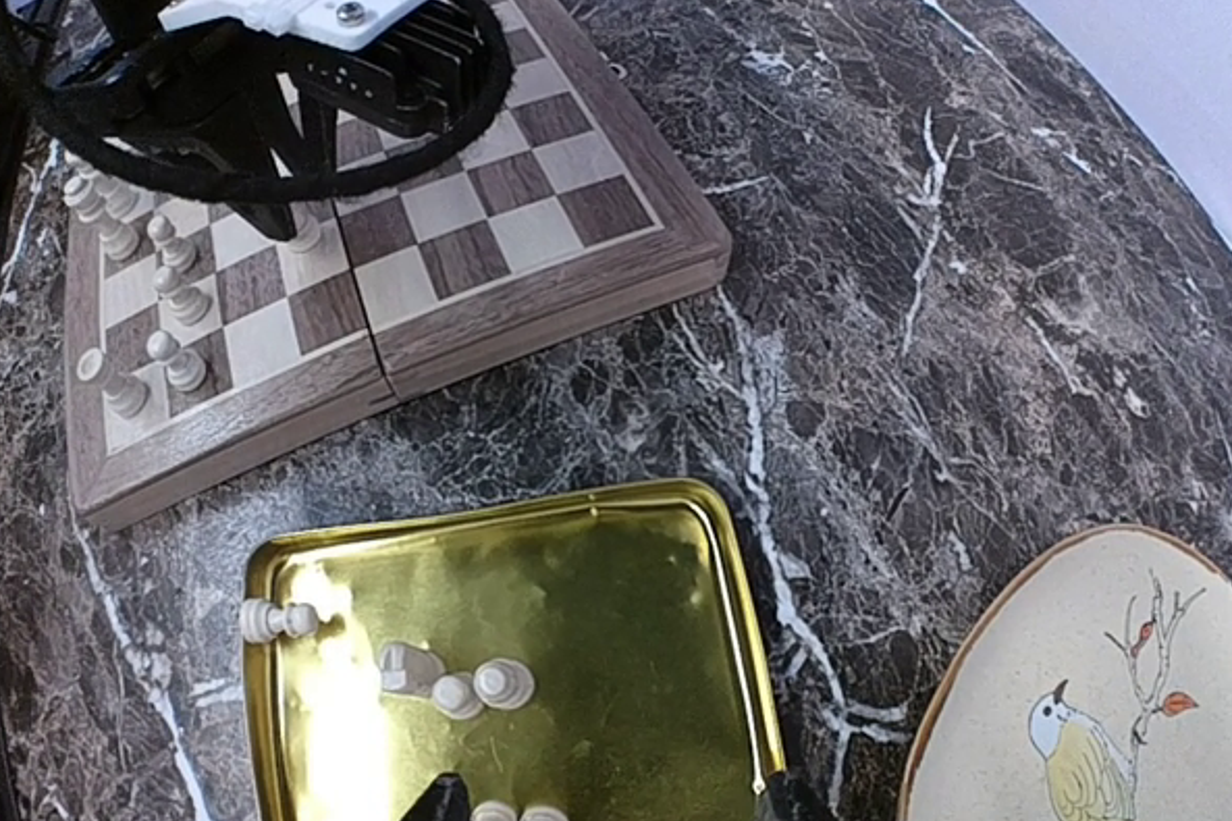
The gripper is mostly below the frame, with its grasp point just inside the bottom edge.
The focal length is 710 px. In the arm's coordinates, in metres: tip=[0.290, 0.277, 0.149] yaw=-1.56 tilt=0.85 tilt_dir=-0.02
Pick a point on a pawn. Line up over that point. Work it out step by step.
Pawn: at (183, 362)
Where the gripper would land: (606, 766)
Error right in the image: about -0.162 m
Error up in the image: about 0.133 m
Image right, in the arm's axes = (cos(yaw), sin(yaw)) = (cos(-1.56), sin(-1.56)) = (0.011, -1.000)
Image up, in the arm's axes = (-sin(yaw), cos(yaw)) = (1.000, 0.011)
Move = error right * image right + error up * image up = -0.162 * (0.011, -1.000) + 0.133 * (1.000, 0.011) = (0.131, 0.163) m
Target = tip + move = (0.290, 0.277) + (0.131, 0.163) = (0.421, 0.440) m
Length of the move = sqrt(0.131^2 + 0.163^2) = 0.209 m
Already lined up (within 0.02 m)? 0.209 >= 0.02, so no
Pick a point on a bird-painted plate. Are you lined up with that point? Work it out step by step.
Bird-painted plate: at (1097, 788)
Where the gripper would land: (606, 766)
Error right in the image: about 0.183 m
Error up in the image: about -0.027 m
Image right, in the arm's axes = (cos(yaw), sin(yaw)) = (cos(-1.56), sin(-1.56)) = (0.011, -1.000)
Image up, in the arm's axes = (-sin(yaw), cos(yaw)) = (1.000, 0.011)
Move = error right * image right + error up * image up = 0.183 * (0.011, -1.000) + (-0.027) * (1.000, 0.011) = (-0.025, -0.183) m
Target = tip + move = (0.290, 0.277) + (-0.025, -0.183) = (0.265, 0.094) m
Length of the move = sqrt((-0.025)^2 + (-0.183)^2) = 0.185 m
Lined up (within 0.02 m)? 0.185 >= 0.02, so no
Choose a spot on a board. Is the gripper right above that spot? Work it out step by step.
Board: at (566, 225)
Where the gripper would land: (606, 766)
Error right in the image: about -0.017 m
Error up in the image: about 0.198 m
Image right, in the arm's axes = (cos(yaw), sin(yaw)) = (cos(-1.56), sin(-1.56)) = (0.011, -1.000)
Image up, in the arm's axes = (-sin(yaw), cos(yaw)) = (1.000, 0.011)
Move = error right * image right + error up * image up = -0.017 * (0.011, -1.000) + 0.198 * (1.000, 0.011) = (0.198, 0.019) m
Target = tip + move = (0.290, 0.277) + (0.198, 0.019) = (0.488, 0.296) m
Length of the move = sqrt(0.198^2 + 0.019^2) = 0.199 m
Lined up (within 0.02 m)? 0.199 >= 0.02, so no
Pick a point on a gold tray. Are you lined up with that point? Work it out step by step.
Gold tray: at (613, 589)
Where the gripper would land: (606, 766)
Error right in the image: about 0.003 m
Error up in the image: about 0.061 m
Image right, in the arm's axes = (cos(yaw), sin(yaw)) = (cos(-1.56), sin(-1.56)) = (0.011, -1.000)
Image up, in the arm's axes = (-sin(yaw), cos(yaw)) = (1.000, 0.011)
Move = error right * image right + error up * image up = 0.003 * (0.011, -1.000) + 0.061 * (1.000, 0.011) = (0.061, -0.002) m
Target = tip + move = (0.290, 0.277) + (0.061, -0.002) = (0.351, 0.275) m
Length of the move = sqrt(0.061^2 + (-0.002)^2) = 0.061 m
Lined up (within 0.02 m)? 0.061 >= 0.02, so no
